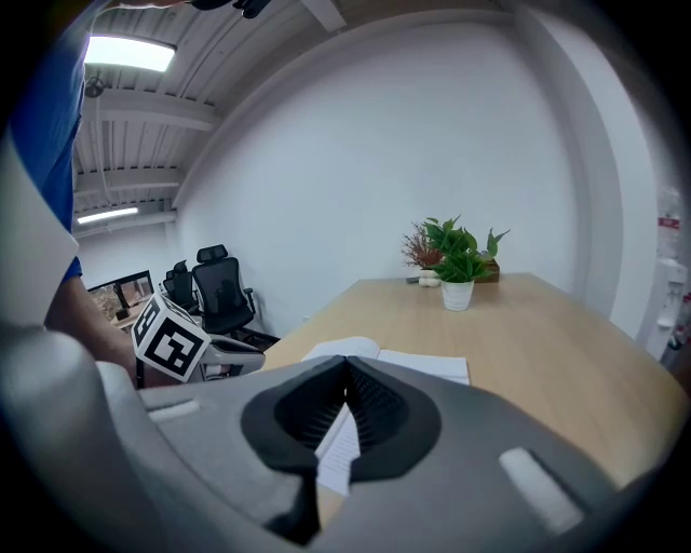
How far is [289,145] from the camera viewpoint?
1.01 meters

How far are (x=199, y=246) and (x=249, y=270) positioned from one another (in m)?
1.56

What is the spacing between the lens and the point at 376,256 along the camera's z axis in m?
0.96

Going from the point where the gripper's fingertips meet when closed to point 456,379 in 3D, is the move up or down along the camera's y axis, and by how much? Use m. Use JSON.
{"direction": "down", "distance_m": 0.120}

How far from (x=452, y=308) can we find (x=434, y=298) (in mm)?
115

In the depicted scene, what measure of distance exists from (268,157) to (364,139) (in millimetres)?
858

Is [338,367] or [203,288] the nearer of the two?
[338,367]

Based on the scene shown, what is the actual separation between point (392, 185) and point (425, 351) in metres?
0.84

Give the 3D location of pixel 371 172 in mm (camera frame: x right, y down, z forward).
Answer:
(139, -599, 846)

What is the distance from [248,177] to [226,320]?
141.4 centimetres

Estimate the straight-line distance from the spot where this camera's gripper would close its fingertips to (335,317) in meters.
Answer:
0.46

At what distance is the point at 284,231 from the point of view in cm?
122.7

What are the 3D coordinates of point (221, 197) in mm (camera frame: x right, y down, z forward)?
(-1482, -916, 1511)

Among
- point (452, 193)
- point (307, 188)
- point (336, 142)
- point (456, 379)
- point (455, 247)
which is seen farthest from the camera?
point (307, 188)

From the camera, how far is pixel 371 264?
38.89 inches

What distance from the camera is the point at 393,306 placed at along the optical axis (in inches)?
22.54

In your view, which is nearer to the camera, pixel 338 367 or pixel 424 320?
pixel 338 367

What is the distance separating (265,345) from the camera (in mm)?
1667

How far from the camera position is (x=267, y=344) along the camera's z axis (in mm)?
1691

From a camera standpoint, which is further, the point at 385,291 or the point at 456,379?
the point at 385,291

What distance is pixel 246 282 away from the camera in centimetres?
163.4

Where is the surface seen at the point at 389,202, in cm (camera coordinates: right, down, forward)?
(23.2, -41.0, 85.6)

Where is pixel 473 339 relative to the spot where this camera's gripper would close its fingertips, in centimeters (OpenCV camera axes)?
(29.8, 9.7, 20.0)

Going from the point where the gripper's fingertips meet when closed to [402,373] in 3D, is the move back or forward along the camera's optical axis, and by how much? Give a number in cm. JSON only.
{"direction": "back", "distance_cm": 3.1}

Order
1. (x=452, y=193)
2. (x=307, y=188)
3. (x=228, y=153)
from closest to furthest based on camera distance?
1. (x=452, y=193)
2. (x=307, y=188)
3. (x=228, y=153)

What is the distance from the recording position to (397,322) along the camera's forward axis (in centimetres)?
45.6

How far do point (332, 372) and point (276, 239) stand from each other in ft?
4.52
